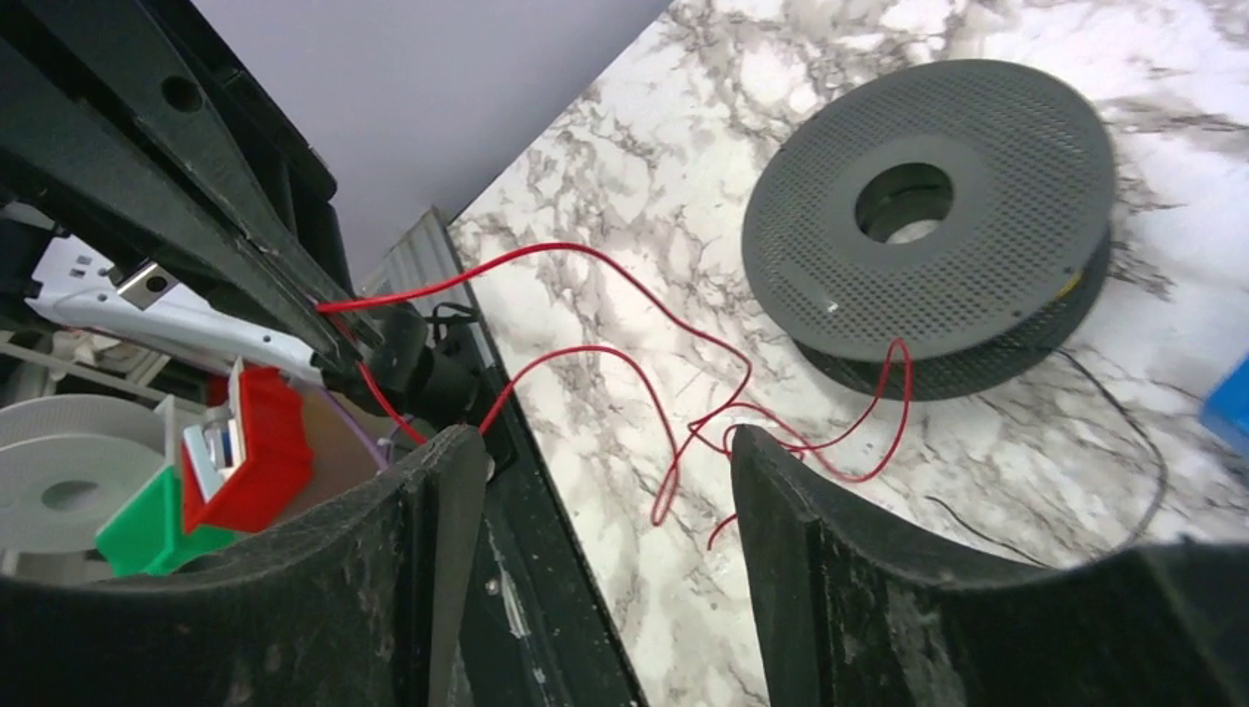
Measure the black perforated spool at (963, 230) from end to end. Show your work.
Physical span ~ 19.6 cm
Edges: (747, 212), (1107, 242)
Apparent span = sqrt((1107 - 747)**2 + (242 - 212)**2) = 361 px
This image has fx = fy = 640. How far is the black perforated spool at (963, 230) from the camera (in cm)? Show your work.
Depth = focal length * physical span / apparent span = 640 * 19.6 / 361 = 34.7 cm
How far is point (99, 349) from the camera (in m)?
2.053
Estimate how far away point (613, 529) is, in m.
0.468
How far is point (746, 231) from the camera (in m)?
0.421
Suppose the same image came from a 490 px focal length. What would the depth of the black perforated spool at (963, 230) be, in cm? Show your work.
Depth = focal length * physical span / apparent span = 490 * 19.6 / 361 = 26.6 cm
